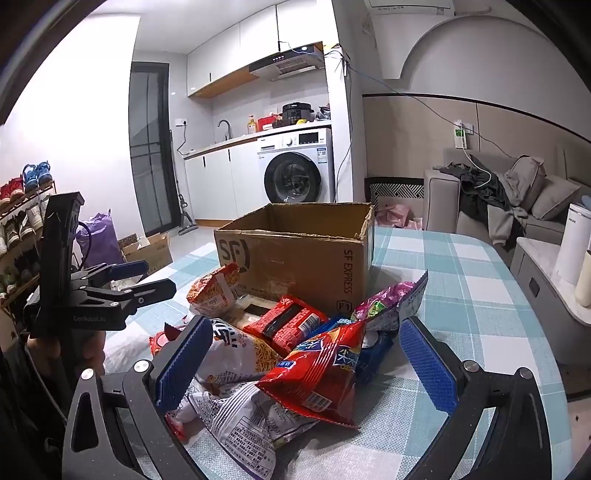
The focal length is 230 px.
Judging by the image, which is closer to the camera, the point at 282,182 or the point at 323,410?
the point at 323,410

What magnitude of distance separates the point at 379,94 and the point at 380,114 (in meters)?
0.226

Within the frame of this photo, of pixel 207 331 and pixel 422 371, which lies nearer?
pixel 422 371

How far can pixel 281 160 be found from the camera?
1.771 m

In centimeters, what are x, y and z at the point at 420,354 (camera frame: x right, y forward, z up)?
(4.9, 8.2, -4.3)

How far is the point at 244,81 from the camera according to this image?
2084 millimetres

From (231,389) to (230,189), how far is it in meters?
2.404

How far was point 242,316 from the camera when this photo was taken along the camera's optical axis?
0.279 m

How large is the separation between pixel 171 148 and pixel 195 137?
0.387 m

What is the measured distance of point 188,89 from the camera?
213.8 cm

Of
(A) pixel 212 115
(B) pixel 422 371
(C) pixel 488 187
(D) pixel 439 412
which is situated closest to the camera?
(B) pixel 422 371

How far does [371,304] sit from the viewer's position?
0.221m

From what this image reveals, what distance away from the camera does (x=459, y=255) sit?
1.347 feet

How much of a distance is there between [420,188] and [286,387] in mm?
2177

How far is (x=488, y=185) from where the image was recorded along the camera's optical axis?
3.342 ft

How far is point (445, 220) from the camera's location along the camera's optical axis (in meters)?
1.211

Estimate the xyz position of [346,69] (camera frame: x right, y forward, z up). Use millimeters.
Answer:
(342, 1424, 1574)

